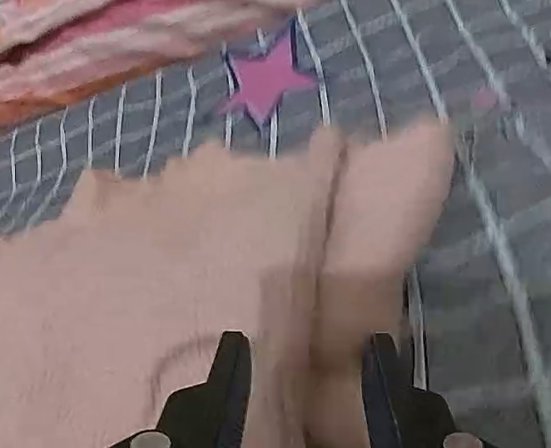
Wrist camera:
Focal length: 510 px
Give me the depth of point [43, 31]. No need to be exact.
roughly 55 cm
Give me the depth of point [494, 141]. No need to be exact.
roughly 27 cm
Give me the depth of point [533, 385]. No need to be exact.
roughly 15 cm
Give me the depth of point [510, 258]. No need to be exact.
roughly 19 cm
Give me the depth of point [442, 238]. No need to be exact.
roughly 22 cm
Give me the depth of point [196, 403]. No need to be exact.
roughly 9 cm
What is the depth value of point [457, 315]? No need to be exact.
roughly 18 cm
